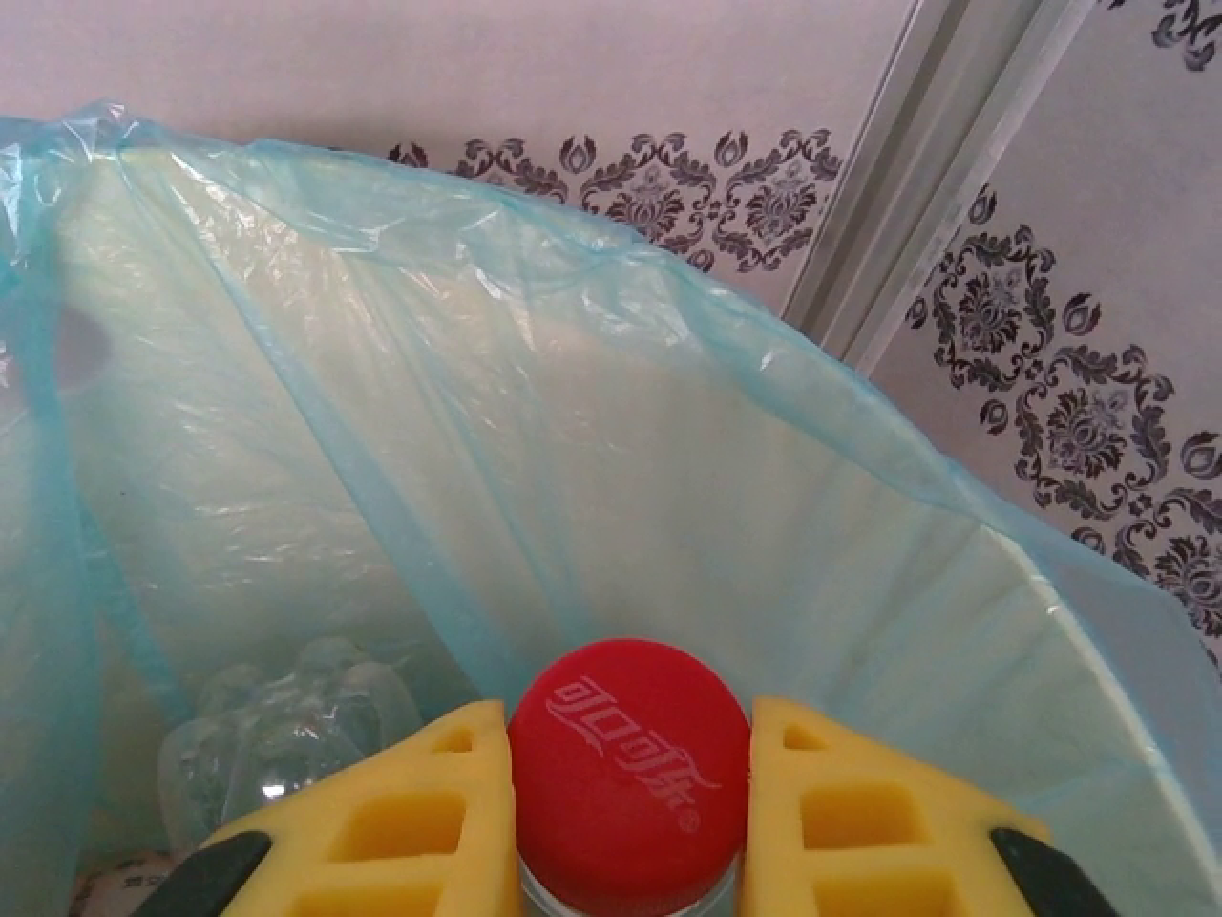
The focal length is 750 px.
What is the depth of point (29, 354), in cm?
14.1
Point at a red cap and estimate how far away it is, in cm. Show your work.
Position in the image: (629, 755)
Edges: (514, 777), (749, 777)
Apparent span = 749 − 514 = 235 px
Physical span ≈ 2.3 cm
Depth = focal length × physical span / apparent span = 750 × 2.3 / 235 = 7.3 cm
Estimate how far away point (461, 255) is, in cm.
14.5
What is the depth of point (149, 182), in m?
0.134
